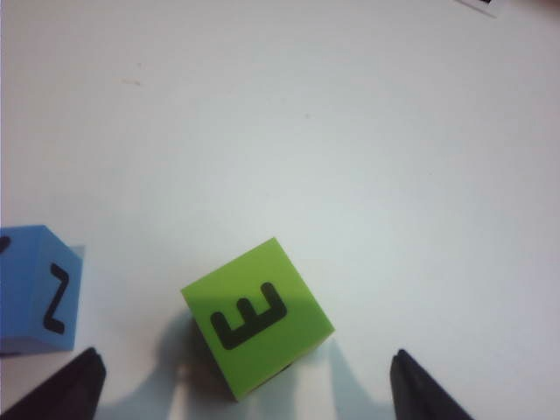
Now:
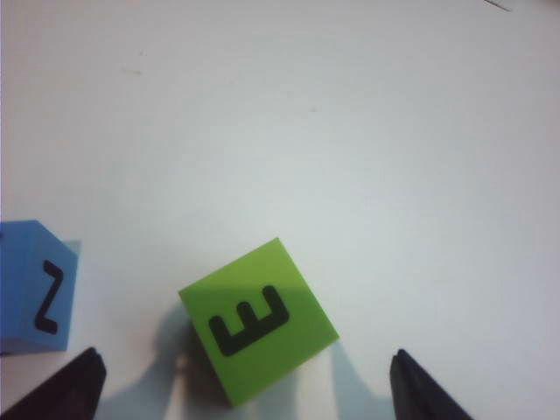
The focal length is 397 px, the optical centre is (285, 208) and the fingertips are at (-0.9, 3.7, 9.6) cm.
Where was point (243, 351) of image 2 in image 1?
[244, 344]
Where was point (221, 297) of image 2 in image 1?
[222, 295]
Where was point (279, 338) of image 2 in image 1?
[278, 331]
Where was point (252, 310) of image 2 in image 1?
[251, 306]
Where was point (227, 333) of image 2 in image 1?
[228, 328]
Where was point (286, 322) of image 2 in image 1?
[284, 316]
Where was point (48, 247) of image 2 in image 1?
[55, 251]
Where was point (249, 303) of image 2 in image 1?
[249, 299]
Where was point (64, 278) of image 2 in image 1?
[70, 281]
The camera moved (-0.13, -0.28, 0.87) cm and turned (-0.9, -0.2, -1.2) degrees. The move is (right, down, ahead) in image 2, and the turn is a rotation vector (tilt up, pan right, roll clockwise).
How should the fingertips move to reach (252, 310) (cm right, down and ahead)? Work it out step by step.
In image 1: (251, 306)
Lens distortion: small
Corrected for the turn = (251, 306) rotated by (0.9, 0.2, 1.2) degrees = (251, 299)
Parallax in y = 299 - 310 = -11 px
Pixels from centre = 299 - 208 = 91 px
Depth = (focal length · move down - pixels from centre · move ahead) / parallax = (397 · (-0.28) - 91 · 0.87) / (-11) = (-111.16 - 79.17) / (-11) = -190.33 / (-11) = 17.3 cm
Right of the camera = (x - centre x) · depth / focal length = (252 - 285) · 17.3 / 397 = -1.4 cm
Down from the camera = (y - centre y) · depth / focal length = (310 - 208) · 17.3 / 397 = 4.4 cm
From the fingertips = (right, down, depth) - fingertips = (-1.4, 4.4, 17.3) - (-0.9, 3.7, 9.6) = (-0.5, 0.7, 7.7) cm
If I closed now, would that point be between the fingertips? no
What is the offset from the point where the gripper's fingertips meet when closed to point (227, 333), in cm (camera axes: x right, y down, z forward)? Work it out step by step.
In image 1: (228, 328)
Lens distortion: small
Corrected for the turn = (228, 328) rotated by (0.9, 0.2, 1.2) degrees = (227, 320)
Parallax in y = 320 - 333 = -13 px
Pixels from centre = 320 - 208 = 112 px
Depth = (focal length · move down - pixels from centre · move ahead) / parallax = (397 · (-0.28) - 112 · 0.87) / (-13) = (-111.16 - 97.44) / (-13) = -208.6 / (-13) = 16.0 cm
Right of the camera = (x - centre x) · depth / focal length = (227 - 285) · 16.0 / 397 = -2.3 cm
Down from the camera = (y - centre y) · depth / focal length = (333 - 208) · 16.0 / 397 = 5.0 cm
From the fingertips = (right, down, depth) - fingertips = (-2.3, 5.0, 16.0) - (-0.9, 3.7, 9.6) = (-1.4, 1.3, 6.4) cm
If I closed now, would that point be between the fingertips? no
